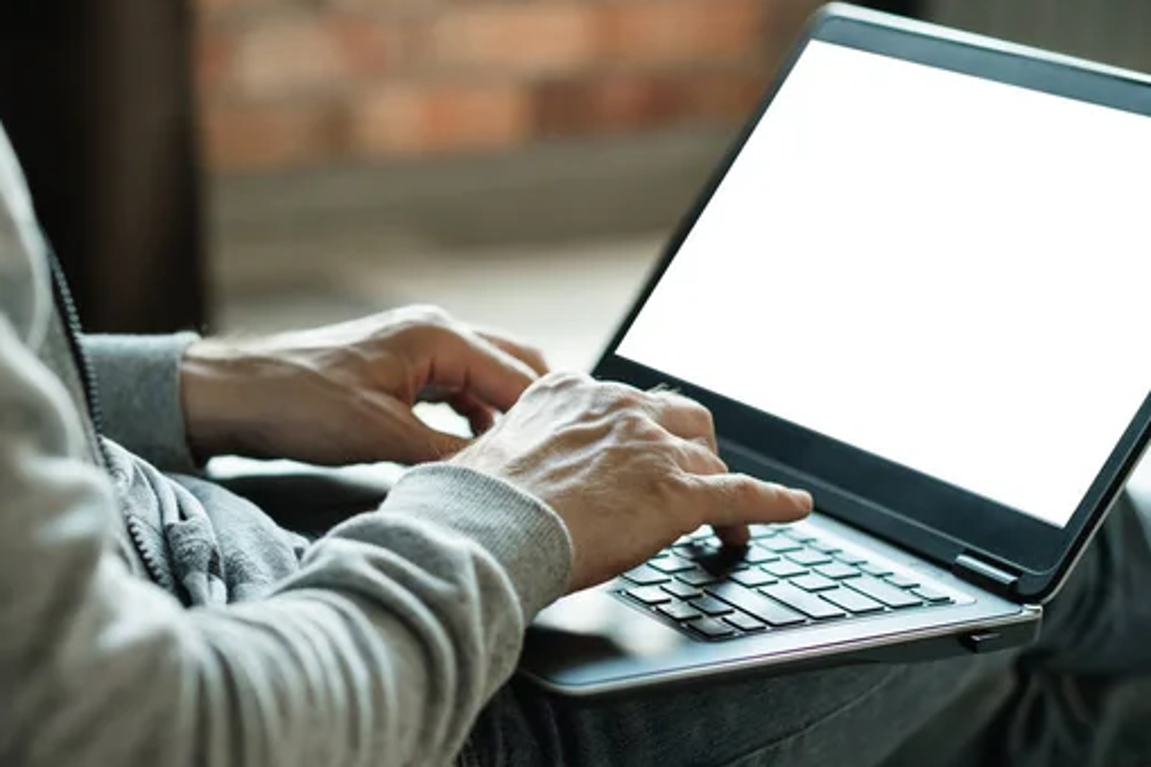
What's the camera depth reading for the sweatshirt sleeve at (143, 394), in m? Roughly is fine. 1.8 metres or so.
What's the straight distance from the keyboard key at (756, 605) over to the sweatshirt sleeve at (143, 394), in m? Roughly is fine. Approximately 0.4 metres.
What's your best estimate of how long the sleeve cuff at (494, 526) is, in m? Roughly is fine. around 0.1 metres
